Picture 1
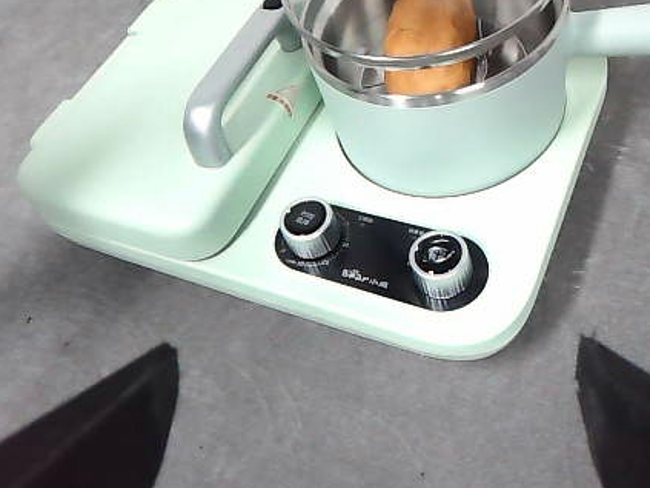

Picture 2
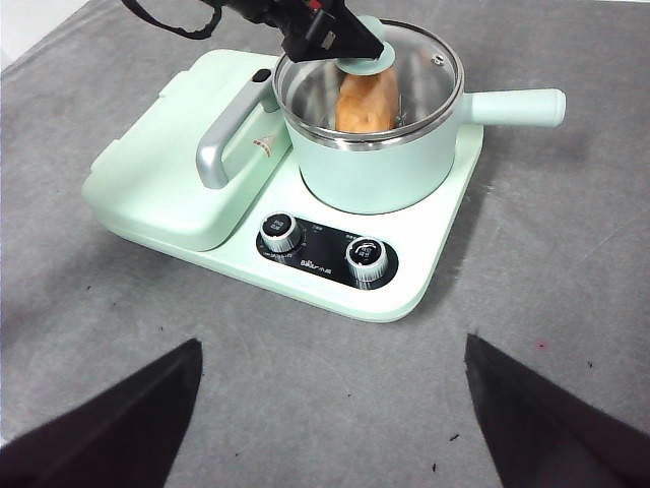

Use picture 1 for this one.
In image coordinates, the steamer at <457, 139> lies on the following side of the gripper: right.
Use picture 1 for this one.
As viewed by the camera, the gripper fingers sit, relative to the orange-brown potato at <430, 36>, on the left.
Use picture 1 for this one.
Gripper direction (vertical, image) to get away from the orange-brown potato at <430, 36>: down.
